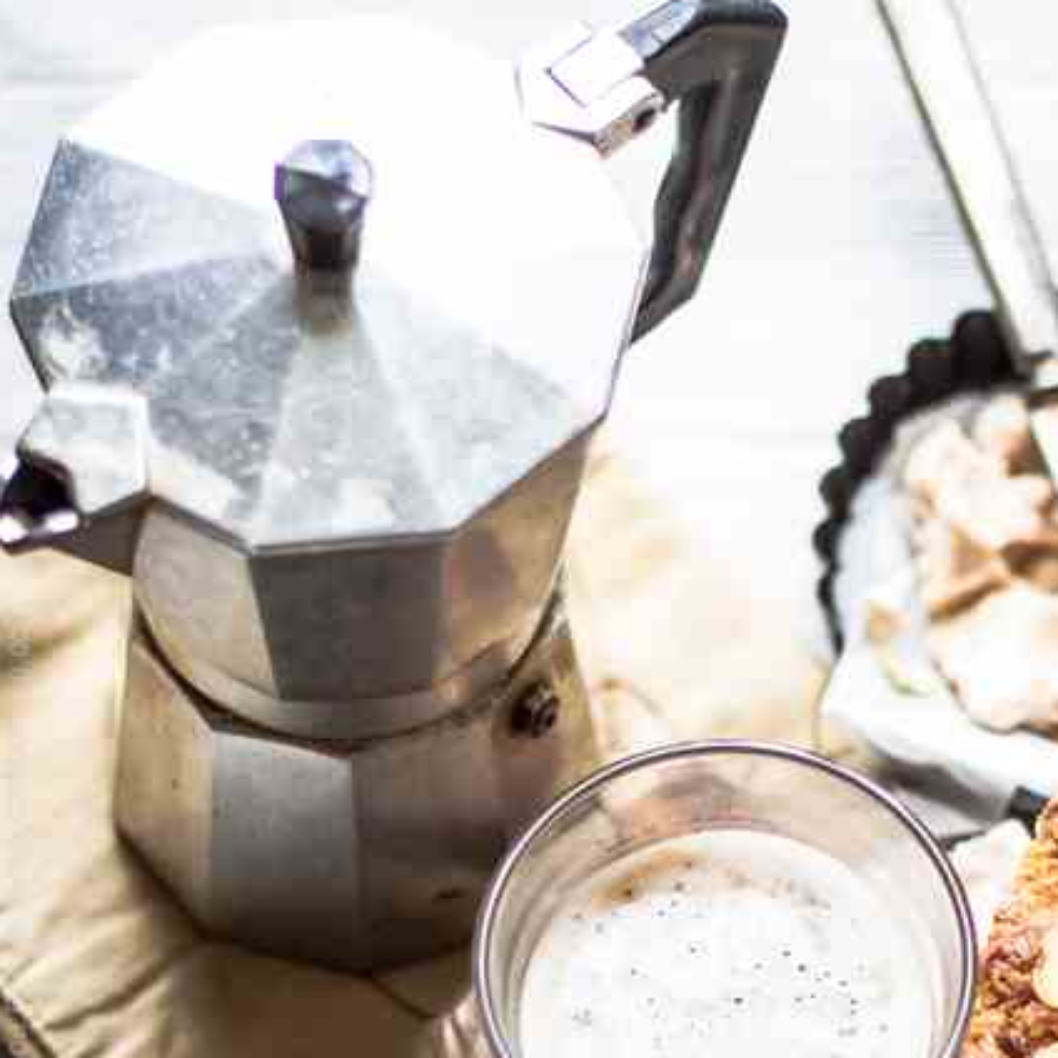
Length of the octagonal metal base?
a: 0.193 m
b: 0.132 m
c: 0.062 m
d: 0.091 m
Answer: d
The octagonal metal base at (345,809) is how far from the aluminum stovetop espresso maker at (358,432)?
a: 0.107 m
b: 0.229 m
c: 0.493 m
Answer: a
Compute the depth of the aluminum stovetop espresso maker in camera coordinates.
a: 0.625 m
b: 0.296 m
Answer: a
